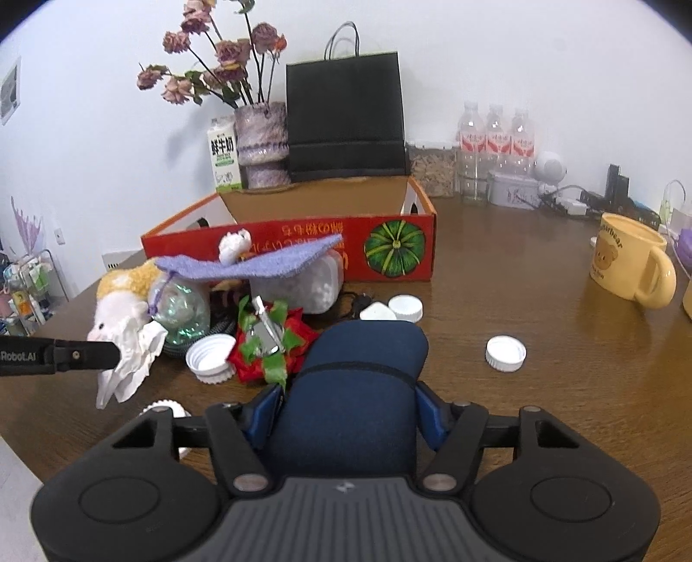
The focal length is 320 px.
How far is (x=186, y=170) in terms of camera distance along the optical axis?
0.832m

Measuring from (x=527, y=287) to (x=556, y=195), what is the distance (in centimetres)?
49.4

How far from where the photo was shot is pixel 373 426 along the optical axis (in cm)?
10.6

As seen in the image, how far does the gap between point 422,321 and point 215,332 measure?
0.559 feet

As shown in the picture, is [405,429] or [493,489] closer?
[493,489]

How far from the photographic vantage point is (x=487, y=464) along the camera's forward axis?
5.75 inches

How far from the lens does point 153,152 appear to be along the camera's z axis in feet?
2.672

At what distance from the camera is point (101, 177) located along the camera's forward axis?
2.928 ft

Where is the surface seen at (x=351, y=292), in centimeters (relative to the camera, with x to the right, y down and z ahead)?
(0.4, -1.9, 30.5)

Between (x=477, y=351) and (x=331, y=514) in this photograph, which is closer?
(x=331, y=514)

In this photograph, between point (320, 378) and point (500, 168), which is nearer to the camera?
point (320, 378)

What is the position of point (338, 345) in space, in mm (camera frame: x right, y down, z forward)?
(-4, 16, 152)

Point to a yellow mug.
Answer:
(627, 264)

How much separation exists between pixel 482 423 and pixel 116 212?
1.347 metres

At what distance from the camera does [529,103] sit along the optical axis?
552 mm

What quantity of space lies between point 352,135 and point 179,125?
0.571 m

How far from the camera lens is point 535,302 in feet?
0.904

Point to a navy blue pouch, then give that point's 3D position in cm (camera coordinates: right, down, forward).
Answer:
(359,376), at (0.5, 2.6, 12.8)

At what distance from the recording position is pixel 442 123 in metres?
0.641
